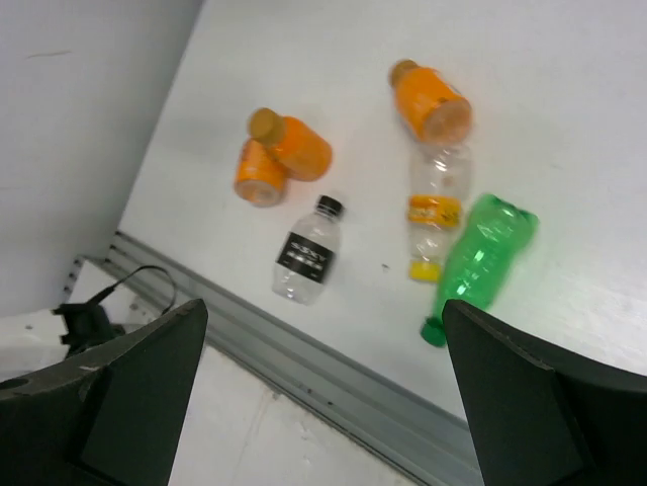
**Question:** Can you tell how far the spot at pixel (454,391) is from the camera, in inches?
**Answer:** 15.9

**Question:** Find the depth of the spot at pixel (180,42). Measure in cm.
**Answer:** 82.1

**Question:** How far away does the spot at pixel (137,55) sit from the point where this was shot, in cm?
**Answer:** 77.0

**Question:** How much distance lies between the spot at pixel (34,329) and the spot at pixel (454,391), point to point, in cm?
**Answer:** 47.9

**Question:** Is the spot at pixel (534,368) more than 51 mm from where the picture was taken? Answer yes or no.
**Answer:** Yes.

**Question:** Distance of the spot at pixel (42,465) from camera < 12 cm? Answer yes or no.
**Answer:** Yes.

